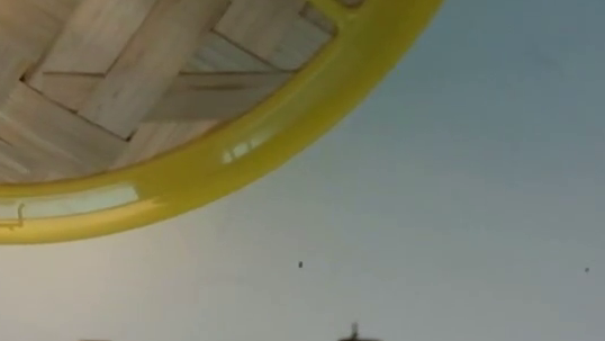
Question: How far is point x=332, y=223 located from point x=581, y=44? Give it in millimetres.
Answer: approx. 68 mm

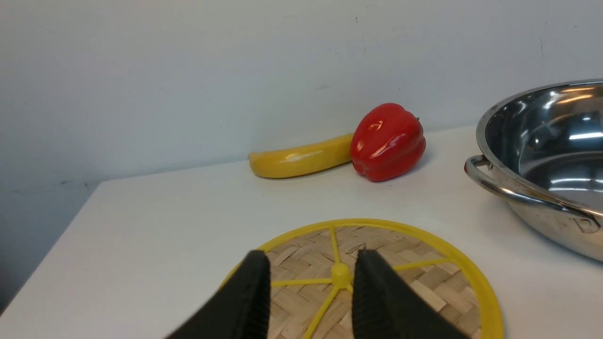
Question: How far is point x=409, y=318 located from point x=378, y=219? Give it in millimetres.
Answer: approx. 334 mm

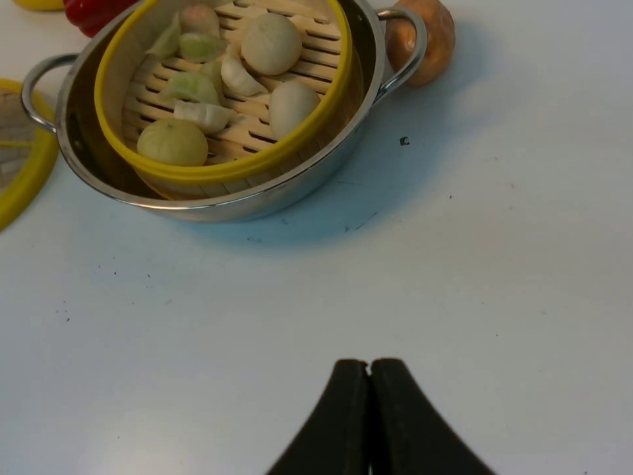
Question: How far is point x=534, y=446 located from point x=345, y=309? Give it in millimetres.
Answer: approx. 157 mm

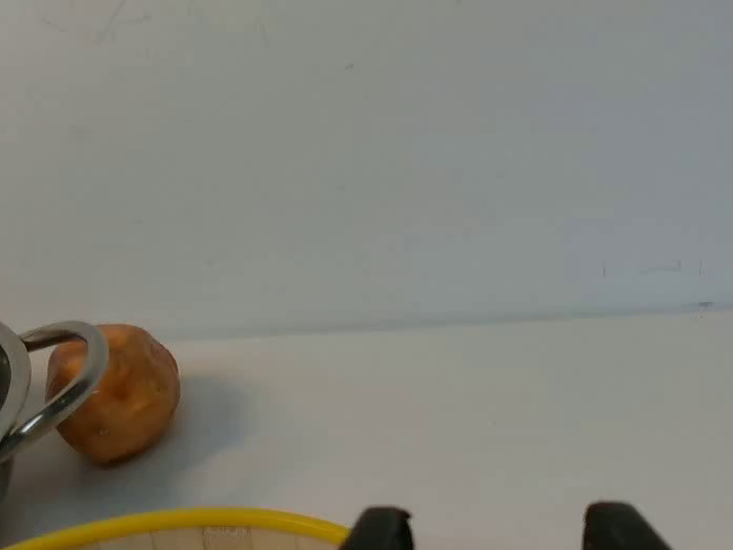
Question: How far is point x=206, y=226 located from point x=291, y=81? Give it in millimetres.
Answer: approx. 101 mm

